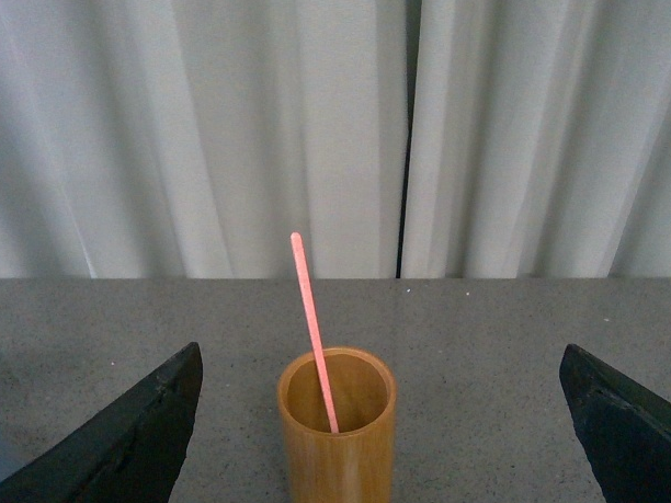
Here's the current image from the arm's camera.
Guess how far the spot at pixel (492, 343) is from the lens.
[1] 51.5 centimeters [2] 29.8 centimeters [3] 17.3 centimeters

1

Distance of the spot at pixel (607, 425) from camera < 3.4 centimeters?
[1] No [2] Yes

1

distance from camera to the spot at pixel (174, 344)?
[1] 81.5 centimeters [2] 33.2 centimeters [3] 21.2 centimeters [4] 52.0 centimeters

4

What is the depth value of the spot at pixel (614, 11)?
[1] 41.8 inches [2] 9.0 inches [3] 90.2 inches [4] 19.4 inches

4

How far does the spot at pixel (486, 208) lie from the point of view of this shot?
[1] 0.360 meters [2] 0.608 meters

2

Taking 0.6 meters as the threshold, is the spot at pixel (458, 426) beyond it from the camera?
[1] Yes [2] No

2

